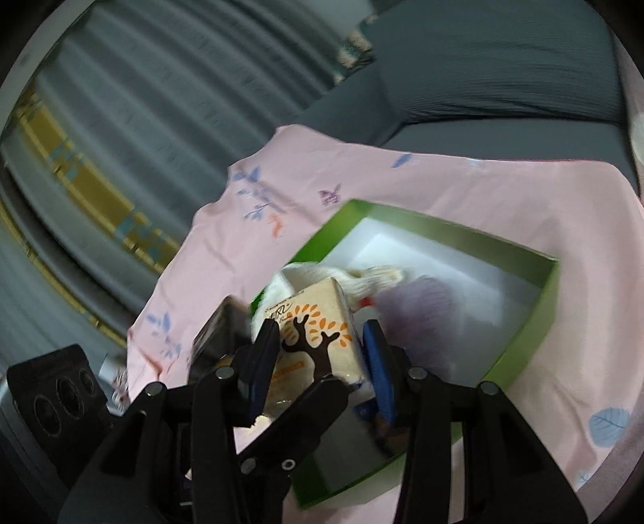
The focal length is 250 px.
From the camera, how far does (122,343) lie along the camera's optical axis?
1.03 meters

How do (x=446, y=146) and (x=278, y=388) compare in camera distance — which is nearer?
(x=278, y=388)

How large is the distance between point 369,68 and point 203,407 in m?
0.92

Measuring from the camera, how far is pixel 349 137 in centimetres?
63.3

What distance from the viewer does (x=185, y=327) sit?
0.68 meters

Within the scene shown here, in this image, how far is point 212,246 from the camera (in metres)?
0.67

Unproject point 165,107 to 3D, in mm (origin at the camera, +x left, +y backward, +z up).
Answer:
(720, -784, 718)

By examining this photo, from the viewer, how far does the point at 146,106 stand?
74.3 centimetres

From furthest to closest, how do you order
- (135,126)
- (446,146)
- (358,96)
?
(135,126)
(358,96)
(446,146)

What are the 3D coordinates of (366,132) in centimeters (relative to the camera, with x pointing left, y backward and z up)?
(-12.3, -63.4, 38.2)

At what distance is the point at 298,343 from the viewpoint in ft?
0.38

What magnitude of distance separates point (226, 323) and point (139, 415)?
257 mm

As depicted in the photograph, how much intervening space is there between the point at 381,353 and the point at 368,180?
431mm

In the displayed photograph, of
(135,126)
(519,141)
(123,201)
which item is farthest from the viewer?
(123,201)

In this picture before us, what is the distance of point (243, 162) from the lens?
0.68m

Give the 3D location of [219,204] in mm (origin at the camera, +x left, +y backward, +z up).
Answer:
(315, -686, 181)

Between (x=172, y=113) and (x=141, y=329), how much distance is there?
0.92 meters

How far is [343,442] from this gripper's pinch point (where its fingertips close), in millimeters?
128

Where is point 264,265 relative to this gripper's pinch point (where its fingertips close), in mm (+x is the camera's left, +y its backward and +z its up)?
(141, -447, 35)

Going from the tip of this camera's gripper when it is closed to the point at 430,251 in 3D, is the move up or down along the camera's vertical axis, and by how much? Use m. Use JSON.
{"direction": "up", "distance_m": 0.049}

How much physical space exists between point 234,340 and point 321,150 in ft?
1.63

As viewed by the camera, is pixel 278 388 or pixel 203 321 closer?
pixel 278 388

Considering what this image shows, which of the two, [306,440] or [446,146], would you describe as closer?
[306,440]

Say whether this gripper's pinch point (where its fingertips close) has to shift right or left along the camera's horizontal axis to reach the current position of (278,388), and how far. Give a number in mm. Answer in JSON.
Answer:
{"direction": "left", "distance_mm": 22}

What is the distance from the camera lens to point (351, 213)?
1.052 ft

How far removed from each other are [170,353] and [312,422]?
86.8 cm

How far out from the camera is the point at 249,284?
0.57 meters
